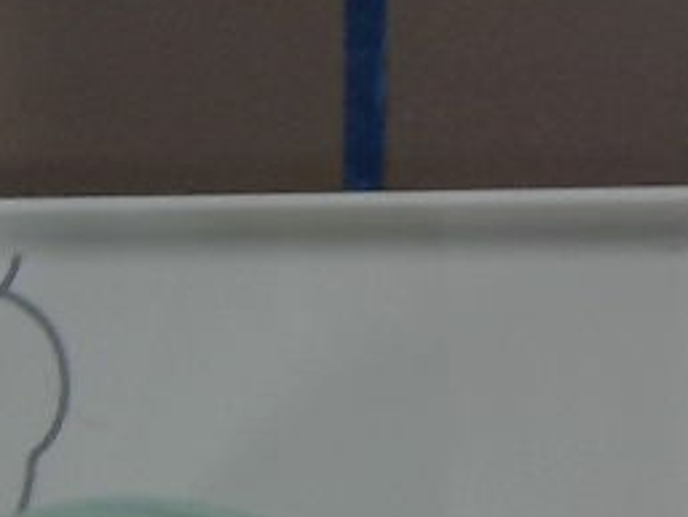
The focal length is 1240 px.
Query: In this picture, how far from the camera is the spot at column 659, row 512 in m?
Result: 0.263 m
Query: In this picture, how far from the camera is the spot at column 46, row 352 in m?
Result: 0.306 m
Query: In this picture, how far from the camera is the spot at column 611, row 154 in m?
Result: 0.272 m
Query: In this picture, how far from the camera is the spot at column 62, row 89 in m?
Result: 0.311 m
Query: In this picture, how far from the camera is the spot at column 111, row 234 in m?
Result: 0.302 m
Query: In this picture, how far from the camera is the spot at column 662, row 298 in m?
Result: 0.266 m
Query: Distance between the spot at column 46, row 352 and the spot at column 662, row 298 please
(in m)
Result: 0.144 m
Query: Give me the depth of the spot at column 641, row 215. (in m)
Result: 0.266 m
